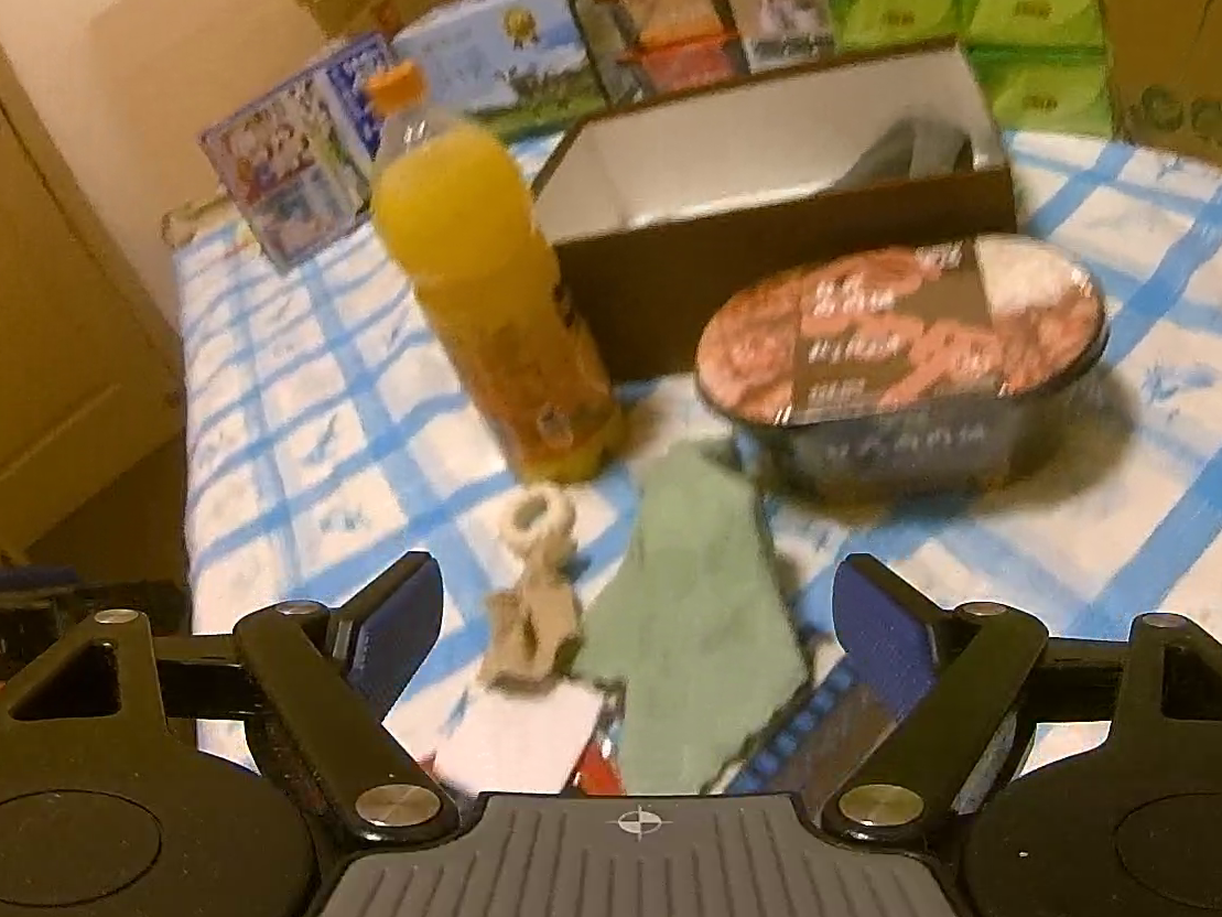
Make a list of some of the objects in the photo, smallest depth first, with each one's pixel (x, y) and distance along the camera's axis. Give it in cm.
- green cloth: [695, 626]; 34.7 cm
- oval food container: [888, 371]; 37.4 cm
- white card: [503, 741]; 38.6 cm
- beige toy: [531, 623]; 41.0 cm
- orange juice bottle: [453, 208]; 42.7 cm
- green tissue pack: [1064, 92]; 61.8 cm
- brown open box: [655, 213]; 77.2 cm

